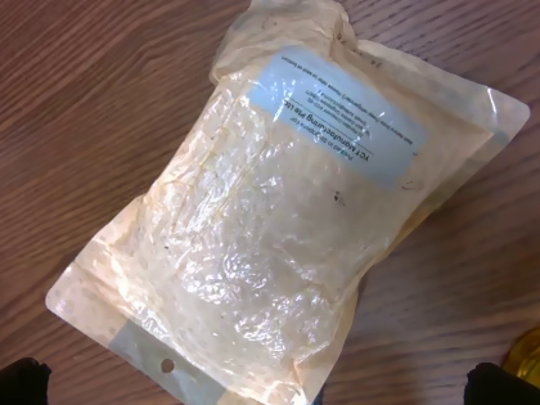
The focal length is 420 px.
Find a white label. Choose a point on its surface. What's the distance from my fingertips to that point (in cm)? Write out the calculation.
Where the fingertips would meet: at (266, 383), depth ≈ 9.5 cm
White label: at (313, 95), depth ≈ 18.2 cm
Ahead = object depth - fingertip depth = 18.2 - 9.5 = 8.7 cm
Right of the fingertips ≈ 2.0 cm
Down from the fingertips ≈ -9.4 cm
Total distance = √(ahead² + right² + down²) = √(8.7² + 2.0² + (-9.4)²) = 13.0 cm
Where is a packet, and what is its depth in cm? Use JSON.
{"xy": [343, 134], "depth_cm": 18.7}
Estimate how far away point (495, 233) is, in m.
0.213
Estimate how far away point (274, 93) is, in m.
0.182
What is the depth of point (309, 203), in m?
0.195
